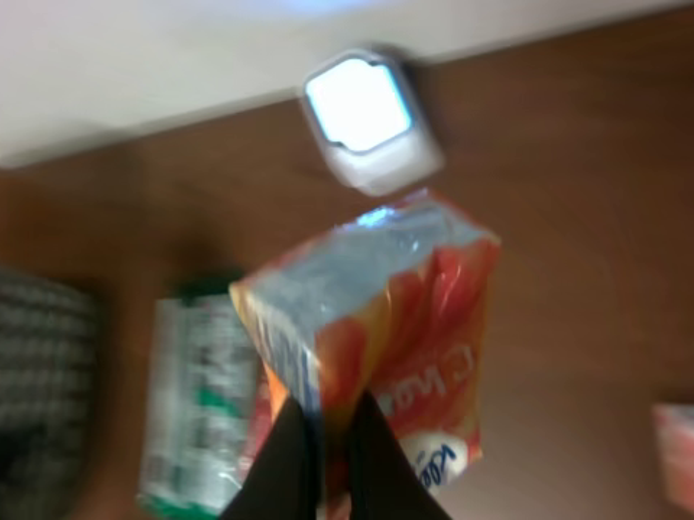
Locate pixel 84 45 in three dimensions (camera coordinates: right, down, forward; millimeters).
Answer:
(-316, -259, 542)

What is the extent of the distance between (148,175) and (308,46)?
341 millimetres

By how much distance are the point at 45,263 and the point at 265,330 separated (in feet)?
2.791

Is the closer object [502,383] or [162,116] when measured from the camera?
[502,383]

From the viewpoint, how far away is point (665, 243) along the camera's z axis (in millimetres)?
424

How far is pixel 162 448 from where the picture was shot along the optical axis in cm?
59.4

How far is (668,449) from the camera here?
0.394 metres

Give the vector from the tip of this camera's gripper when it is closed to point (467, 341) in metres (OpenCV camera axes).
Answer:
(0.032, -0.016, 0.012)

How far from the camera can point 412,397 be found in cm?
10.2

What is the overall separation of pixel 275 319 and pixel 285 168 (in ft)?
1.780

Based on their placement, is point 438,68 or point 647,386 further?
point 438,68

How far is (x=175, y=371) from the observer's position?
60.0cm

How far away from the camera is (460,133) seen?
0.522 metres

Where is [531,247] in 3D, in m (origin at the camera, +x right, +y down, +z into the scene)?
(0.179, -0.012, 0.468)

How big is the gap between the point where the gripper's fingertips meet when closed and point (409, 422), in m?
0.021

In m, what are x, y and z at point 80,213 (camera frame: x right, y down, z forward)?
(-0.453, -0.080, 0.768)

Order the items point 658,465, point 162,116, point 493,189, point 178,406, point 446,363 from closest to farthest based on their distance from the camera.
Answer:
point 446,363, point 658,465, point 493,189, point 178,406, point 162,116

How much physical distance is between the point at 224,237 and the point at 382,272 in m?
0.565

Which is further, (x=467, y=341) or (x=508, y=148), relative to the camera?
(x=508, y=148)

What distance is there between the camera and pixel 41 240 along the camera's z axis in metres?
0.796

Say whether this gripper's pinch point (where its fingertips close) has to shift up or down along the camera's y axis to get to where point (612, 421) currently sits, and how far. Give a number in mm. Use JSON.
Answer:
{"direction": "down", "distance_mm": 104}

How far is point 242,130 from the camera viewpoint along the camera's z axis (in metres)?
0.655

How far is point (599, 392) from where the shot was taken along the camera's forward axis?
1.381ft

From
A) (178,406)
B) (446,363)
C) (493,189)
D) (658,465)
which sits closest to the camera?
(446,363)

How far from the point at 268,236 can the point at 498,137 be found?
29.5 cm

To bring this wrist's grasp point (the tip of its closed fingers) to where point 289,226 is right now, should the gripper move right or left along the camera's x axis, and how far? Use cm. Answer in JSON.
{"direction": "left", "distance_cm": 6.7}

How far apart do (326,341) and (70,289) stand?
64.5 centimetres
